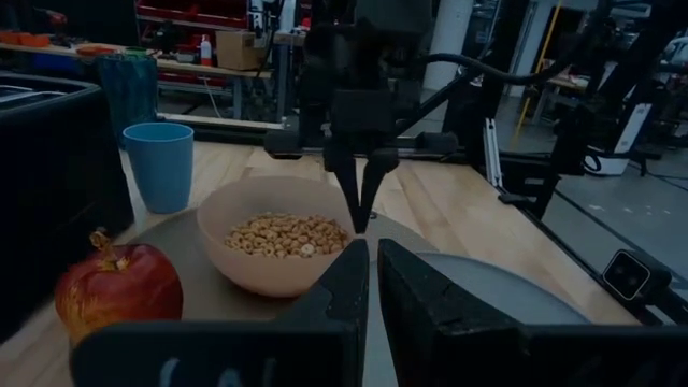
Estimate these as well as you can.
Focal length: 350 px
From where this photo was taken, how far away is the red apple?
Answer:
About 220 millimetres.
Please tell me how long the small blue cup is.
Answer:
Looks like 117 millimetres.
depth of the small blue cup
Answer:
It's 399 millimetres away.
